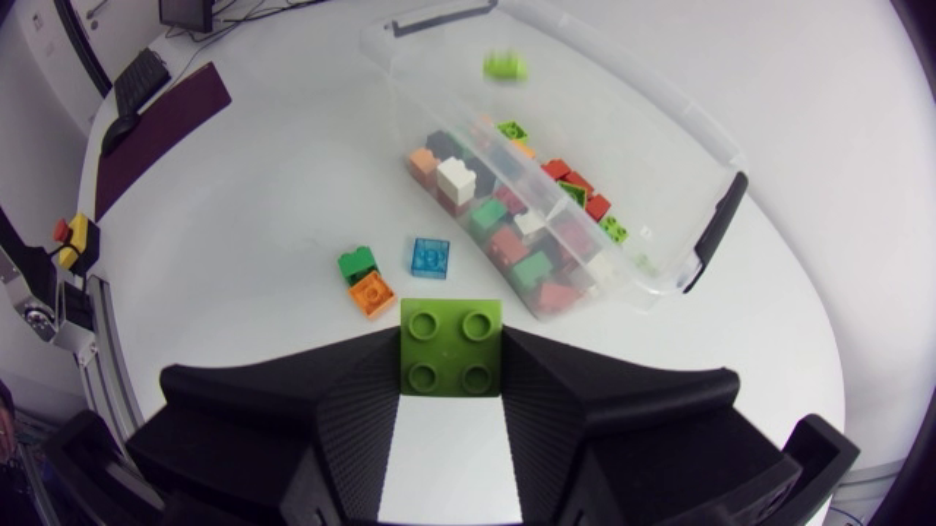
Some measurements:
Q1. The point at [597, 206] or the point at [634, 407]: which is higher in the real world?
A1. the point at [634, 407]

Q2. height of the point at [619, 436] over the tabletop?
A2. 9.8 in

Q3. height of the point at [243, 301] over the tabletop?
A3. 0.0 in

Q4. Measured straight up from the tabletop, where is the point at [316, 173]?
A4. 0.0 in

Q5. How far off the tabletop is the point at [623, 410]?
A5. 9.9 in

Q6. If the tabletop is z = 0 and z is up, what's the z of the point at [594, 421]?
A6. 9.8 in

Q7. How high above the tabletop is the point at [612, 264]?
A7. 6.9 in

